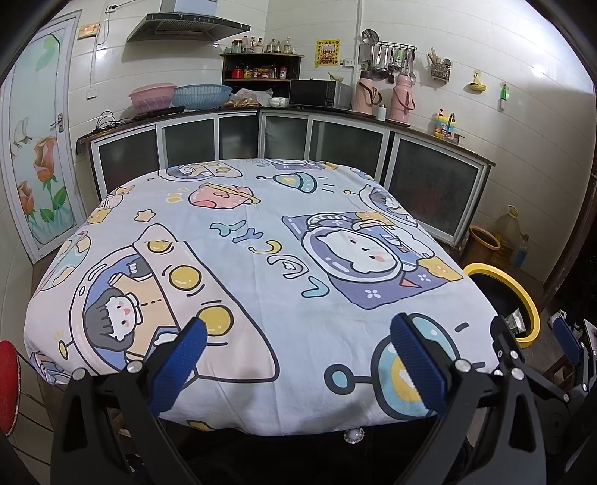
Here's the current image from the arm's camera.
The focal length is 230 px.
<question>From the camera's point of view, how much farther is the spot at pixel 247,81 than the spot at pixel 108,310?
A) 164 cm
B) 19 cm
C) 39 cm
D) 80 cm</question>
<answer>A</answer>
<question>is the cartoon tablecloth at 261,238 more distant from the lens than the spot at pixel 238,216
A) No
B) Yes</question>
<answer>A</answer>
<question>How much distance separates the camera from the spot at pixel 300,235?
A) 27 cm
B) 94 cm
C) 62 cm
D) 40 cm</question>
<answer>D</answer>
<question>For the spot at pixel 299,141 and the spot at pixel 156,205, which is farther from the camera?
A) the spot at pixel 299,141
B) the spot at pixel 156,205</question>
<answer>A</answer>
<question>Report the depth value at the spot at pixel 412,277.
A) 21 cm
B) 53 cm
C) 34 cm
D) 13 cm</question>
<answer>C</answer>
